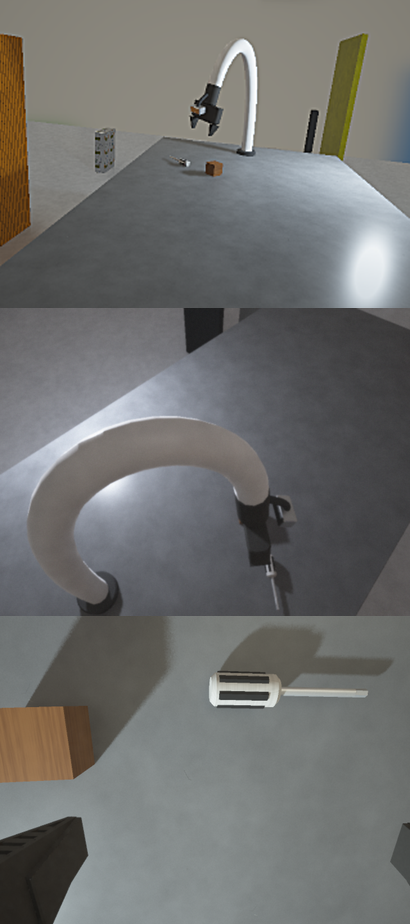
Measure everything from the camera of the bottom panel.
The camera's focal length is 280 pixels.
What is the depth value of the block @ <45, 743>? 16.6 centimetres
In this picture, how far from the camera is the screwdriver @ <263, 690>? 19.0 centimetres
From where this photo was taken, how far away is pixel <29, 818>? 22.1 centimetres
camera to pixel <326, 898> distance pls 26.5 centimetres
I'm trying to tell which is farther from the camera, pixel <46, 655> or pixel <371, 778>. pixel <371, 778>
